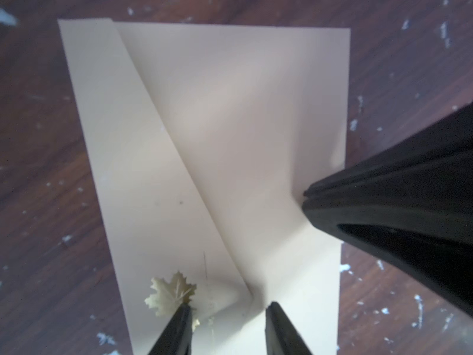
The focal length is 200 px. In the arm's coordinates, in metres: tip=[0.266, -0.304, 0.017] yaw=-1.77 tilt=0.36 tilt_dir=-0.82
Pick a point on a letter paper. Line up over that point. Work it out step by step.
Letter paper: pixel (228, 338)
Where the gripper would land: (226, 294)
Offset right in the image ≈ 0.001 m
Offset up in the image ≈ -0.024 m
Image right, in the arm's axes = (cos(yaw), sin(yaw)) = (cos(-1.77), sin(-1.77)) = (-0.198, -0.980)
Image up, in the arm's axes = (-sin(yaw), cos(yaw)) = (0.980, -0.198)
Move = offset right × image right + offset up × image up = 0.001 × (-0.198, -0.980) + (-0.024) × (0.980, -0.198) = (-0.024, 0.004) m
Goal = tip + move = (0.266, -0.304) + (-0.024, 0.004) = (0.242, -0.300) m
Distance to move = √((-0.024)² + 0.004²) = 0.024 m
Lined up to begin with (within 0.02 m)? 0.024 ≥ 0.02, so no
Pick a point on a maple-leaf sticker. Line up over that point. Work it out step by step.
Maple-leaf sticker: pixel (172, 294)
Where the gripper would land: (226, 294)
Offset right in the image ≈ -0.025 m
Offset up in the image ≈ 0.003 m
Image right, in the arm's axes = (cos(yaw), sin(yaw)) = (cos(-1.77), sin(-1.77)) = (-0.198, -0.980)
Image up, in the arm's axes = (-sin(yaw), cos(yaw)) = (0.980, -0.198)
Move = offset right × image right + offset up × image up = -0.025 × (-0.198, -0.980) + 0.003 × (0.980, -0.198) = (0.008, 0.024) m
Goal = tip + move = (0.266, -0.304) + (0.008, 0.024) = (0.274, -0.280) m
Distance to move = √(0.008² + 0.024²) = 0.025 m
Lined up to begin with (within 0.02 m)? 0.025 ≥ 0.02, so no
